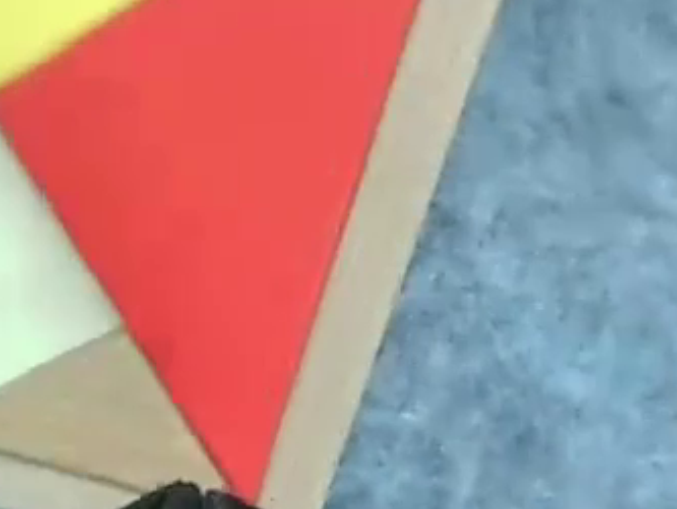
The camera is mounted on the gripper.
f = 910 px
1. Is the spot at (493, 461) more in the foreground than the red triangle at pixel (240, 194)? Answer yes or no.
no
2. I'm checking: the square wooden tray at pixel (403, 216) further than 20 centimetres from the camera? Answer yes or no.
no
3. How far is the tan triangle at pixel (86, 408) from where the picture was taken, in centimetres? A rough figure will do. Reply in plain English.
The distance from the camera to the tan triangle at pixel (86, 408) is 13 centimetres.
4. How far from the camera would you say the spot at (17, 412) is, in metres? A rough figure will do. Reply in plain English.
The camera sees the spot at (17, 412) at a depth of 0.13 metres.
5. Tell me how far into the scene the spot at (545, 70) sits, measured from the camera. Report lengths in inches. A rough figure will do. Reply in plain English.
The estimated depth of the spot at (545, 70) from the camera is 5 inches.
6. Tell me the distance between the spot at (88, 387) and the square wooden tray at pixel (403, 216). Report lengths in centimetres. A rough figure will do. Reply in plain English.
Measured point to point, the spot at (88, 387) and the square wooden tray at pixel (403, 216) are 5 centimetres apart.
